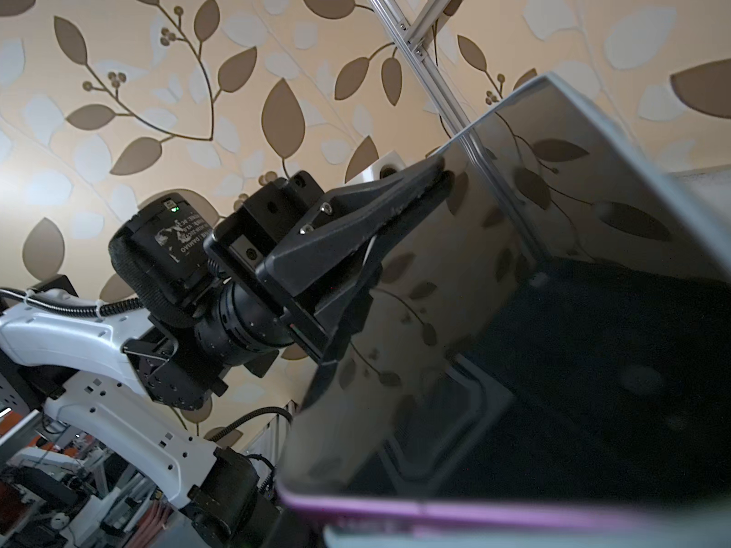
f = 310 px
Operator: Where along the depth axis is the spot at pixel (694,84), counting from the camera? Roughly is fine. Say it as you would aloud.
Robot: Forty centimetres
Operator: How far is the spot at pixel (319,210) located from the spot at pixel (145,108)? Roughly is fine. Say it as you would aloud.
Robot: Sixty-eight centimetres
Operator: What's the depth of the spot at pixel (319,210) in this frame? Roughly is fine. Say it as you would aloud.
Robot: Fifteen centimetres
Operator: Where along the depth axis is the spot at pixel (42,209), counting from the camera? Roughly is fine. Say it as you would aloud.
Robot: Fifty-seven centimetres
